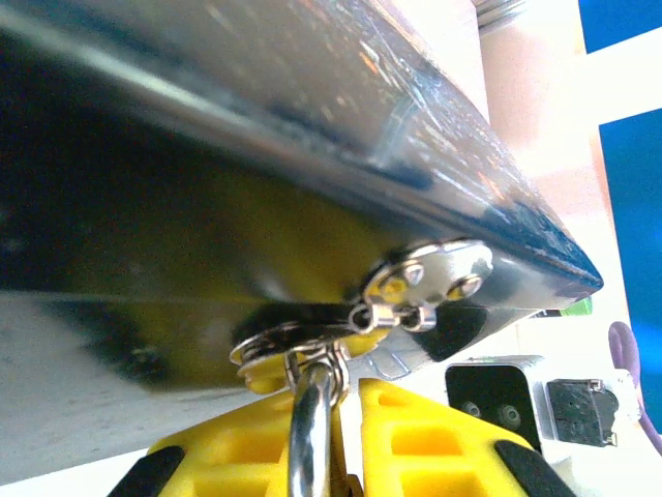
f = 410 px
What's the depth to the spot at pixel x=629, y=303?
53.8 cm

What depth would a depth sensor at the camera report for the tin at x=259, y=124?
3.7 cm

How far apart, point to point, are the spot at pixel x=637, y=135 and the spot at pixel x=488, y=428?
64.8 cm

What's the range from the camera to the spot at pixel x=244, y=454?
6.6 cm

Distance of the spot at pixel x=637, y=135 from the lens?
55.1 cm

